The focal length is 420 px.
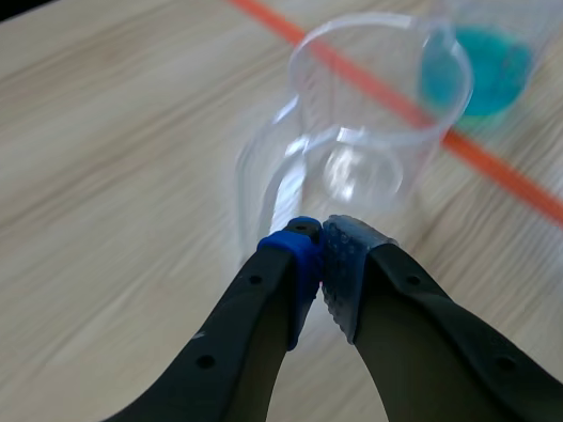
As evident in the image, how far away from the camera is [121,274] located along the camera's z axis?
251 mm

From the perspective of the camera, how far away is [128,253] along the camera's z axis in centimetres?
25.9

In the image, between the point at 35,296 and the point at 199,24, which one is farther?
the point at 199,24

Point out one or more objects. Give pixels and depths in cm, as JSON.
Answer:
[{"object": "empty cup", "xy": [371, 135], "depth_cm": 30.7}]

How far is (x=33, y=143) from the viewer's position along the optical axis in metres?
0.310

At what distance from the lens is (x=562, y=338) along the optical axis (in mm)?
223

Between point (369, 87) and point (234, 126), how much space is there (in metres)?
0.113

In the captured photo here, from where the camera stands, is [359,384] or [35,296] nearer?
[359,384]

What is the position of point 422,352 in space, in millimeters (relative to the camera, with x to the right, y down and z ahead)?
(26, 26, 76)

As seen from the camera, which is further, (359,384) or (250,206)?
(250,206)

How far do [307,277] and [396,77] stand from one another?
0.918 ft

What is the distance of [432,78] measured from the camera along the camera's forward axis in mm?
311

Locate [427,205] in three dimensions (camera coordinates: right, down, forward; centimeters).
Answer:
(9.6, -0.3, 27.3)

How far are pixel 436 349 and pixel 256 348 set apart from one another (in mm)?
31

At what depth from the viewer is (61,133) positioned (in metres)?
0.315

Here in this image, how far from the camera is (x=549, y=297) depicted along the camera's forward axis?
0.774 feet

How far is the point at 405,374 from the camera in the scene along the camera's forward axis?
0.269 feet

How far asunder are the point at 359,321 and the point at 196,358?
48 millimetres
